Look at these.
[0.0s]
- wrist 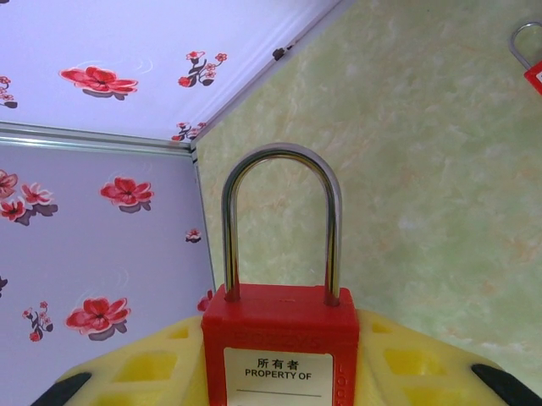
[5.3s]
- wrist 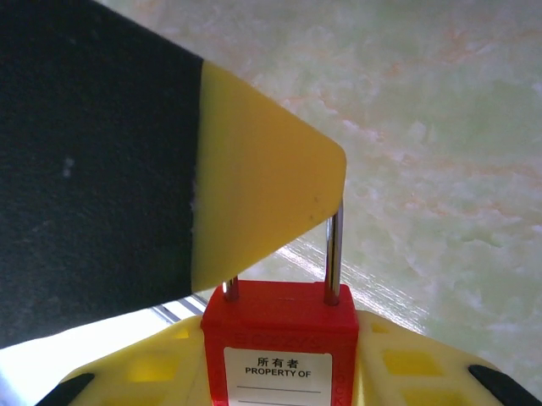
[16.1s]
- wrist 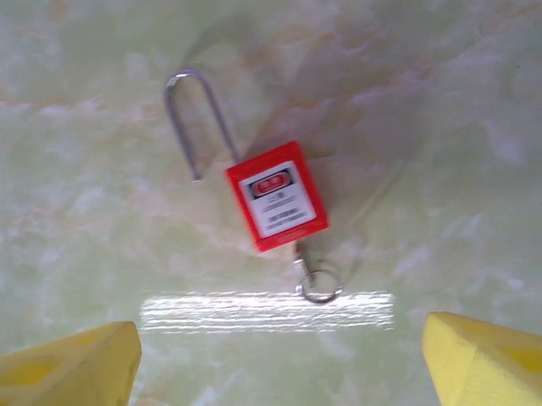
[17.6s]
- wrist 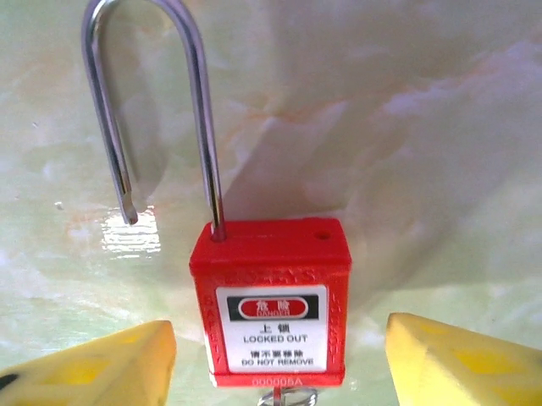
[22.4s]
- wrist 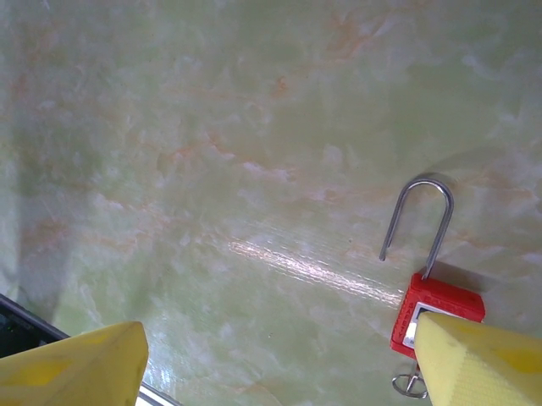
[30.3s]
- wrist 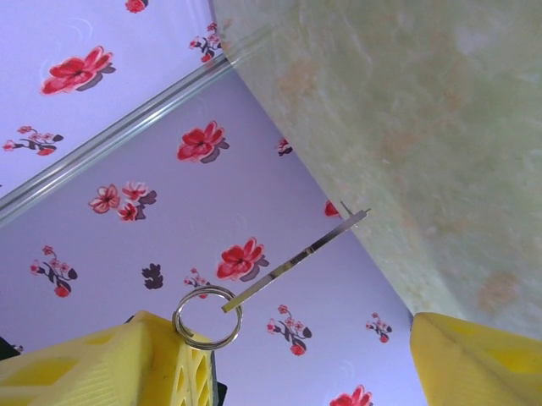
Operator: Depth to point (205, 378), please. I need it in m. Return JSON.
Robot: {"result_m": 0.119}
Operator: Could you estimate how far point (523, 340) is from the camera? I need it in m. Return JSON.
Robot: {"result_m": 0.071}
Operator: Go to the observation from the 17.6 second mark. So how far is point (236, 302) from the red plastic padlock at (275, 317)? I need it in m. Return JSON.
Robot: {"result_m": 0.011}
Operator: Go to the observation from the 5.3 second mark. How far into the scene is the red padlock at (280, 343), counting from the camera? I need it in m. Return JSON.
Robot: {"result_m": 0.078}
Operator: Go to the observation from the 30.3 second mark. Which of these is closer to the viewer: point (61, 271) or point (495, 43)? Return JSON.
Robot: {"result": "point (495, 43)"}
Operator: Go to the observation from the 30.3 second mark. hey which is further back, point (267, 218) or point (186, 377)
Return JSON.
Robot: {"result": "point (267, 218)"}
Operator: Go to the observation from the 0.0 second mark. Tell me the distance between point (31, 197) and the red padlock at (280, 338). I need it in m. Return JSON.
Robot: {"result_m": 0.757}
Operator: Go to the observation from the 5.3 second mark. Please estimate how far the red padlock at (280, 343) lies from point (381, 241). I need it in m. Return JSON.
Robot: {"result_m": 0.253}
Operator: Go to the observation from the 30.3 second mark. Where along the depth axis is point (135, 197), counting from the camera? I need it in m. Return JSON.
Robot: {"result_m": 0.727}
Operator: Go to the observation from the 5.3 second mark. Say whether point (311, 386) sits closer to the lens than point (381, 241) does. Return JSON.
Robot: {"result": true}
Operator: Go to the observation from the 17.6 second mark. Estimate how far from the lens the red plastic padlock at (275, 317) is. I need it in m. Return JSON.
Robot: {"result_m": 0.084}
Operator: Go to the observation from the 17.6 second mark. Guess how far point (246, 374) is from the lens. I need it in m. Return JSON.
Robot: {"result_m": 0.093}
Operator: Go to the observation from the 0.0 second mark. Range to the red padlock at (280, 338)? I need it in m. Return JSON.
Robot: {"result_m": 0.078}
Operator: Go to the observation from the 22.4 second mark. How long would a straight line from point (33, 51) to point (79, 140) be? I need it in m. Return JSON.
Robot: {"result_m": 0.096}
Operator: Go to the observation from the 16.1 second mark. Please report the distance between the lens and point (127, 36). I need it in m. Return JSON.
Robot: {"result_m": 0.180}
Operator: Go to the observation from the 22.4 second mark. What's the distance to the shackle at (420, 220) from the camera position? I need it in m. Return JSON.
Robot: {"result_m": 0.196}
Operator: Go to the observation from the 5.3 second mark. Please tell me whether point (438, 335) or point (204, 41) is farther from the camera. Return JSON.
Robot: {"result": "point (204, 41)"}
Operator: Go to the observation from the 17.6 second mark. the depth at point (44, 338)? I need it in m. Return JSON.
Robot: {"result_m": 0.120}
